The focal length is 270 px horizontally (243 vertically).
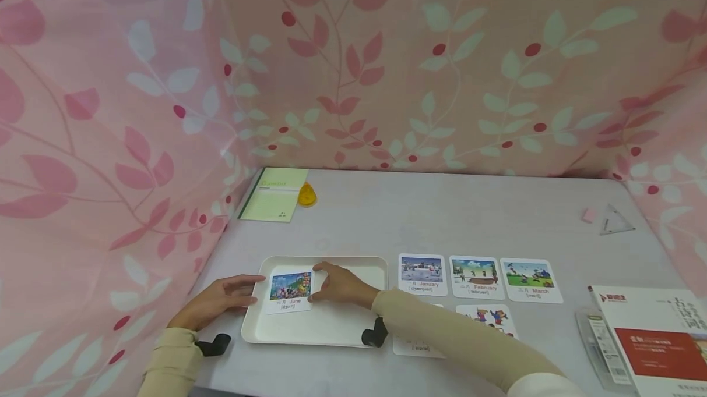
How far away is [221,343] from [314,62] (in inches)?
24.18

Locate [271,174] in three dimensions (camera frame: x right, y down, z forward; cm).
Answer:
(-24.5, -8.0, 82.5)

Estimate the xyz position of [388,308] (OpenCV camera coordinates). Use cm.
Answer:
(5.3, 18.7, 41.0)

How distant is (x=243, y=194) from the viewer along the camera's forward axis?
77.2 cm

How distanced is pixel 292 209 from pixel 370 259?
0.267 meters

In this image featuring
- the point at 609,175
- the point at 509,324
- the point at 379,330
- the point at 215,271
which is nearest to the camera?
the point at 379,330

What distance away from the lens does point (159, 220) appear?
0.477 meters

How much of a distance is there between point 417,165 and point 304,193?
0.329 m

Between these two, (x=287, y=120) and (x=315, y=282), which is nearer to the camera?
(x=315, y=282)

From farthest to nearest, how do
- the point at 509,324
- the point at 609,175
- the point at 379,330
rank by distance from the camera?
the point at 609,175
the point at 509,324
the point at 379,330

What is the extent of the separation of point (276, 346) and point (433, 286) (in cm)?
32.8

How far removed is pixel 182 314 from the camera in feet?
1.524

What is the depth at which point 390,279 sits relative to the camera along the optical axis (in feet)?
1.868

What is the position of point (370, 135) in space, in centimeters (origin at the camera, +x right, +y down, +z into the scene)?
(4.3, -17.8, 69.0)

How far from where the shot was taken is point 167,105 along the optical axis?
45.9 cm

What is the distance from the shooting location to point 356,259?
589 mm

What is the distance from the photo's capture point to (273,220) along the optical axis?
2.317ft

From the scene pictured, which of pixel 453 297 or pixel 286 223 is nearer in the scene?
pixel 453 297

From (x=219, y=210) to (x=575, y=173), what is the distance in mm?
927

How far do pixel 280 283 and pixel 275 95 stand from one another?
46.9cm

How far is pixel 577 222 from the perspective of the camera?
60.7cm

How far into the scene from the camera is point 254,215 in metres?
0.721

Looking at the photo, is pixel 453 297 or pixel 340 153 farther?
pixel 340 153
